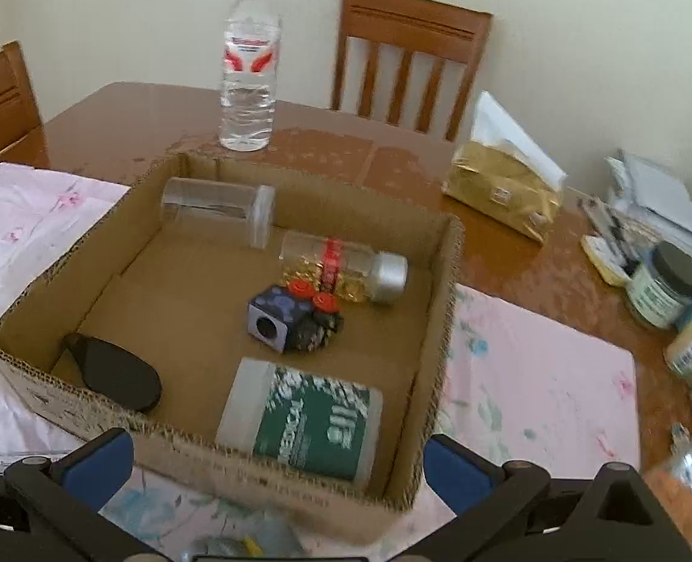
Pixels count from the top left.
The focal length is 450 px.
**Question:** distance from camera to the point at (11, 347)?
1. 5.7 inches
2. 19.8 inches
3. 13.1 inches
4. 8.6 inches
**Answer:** 4.

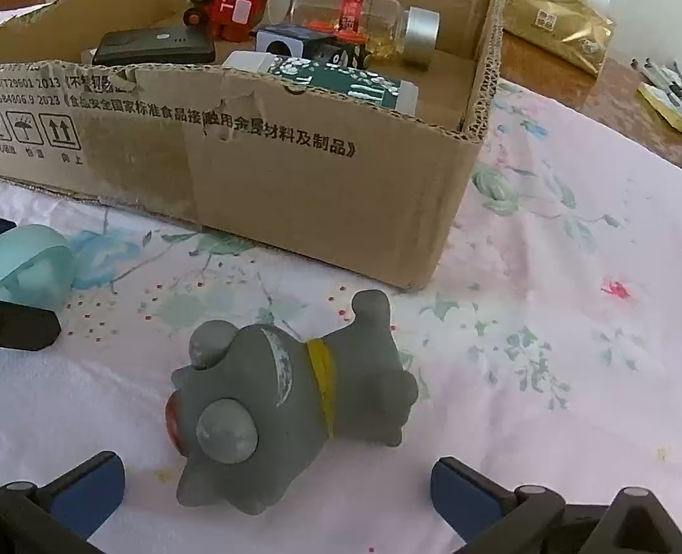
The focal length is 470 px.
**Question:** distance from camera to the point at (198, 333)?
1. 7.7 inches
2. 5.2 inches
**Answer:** 2.

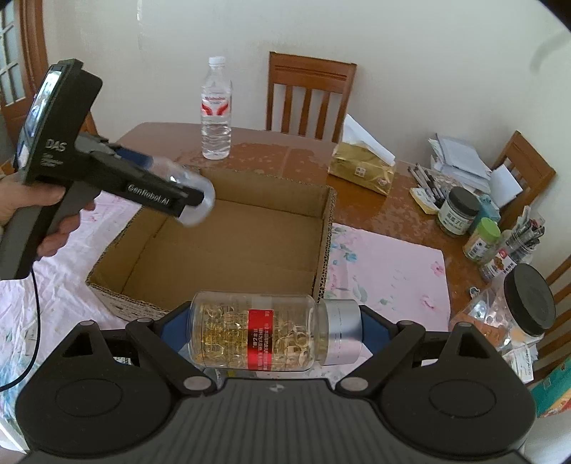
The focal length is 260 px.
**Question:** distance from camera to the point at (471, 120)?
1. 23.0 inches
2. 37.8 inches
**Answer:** 2.

